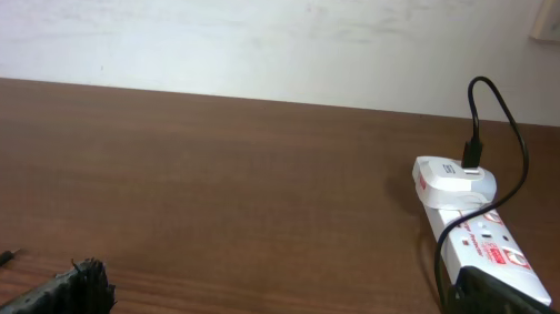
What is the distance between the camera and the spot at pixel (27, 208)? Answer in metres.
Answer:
0.360
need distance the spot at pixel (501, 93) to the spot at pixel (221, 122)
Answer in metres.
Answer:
0.461
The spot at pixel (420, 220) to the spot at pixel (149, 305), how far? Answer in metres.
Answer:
0.272
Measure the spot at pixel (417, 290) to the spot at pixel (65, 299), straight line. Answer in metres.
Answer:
0.287
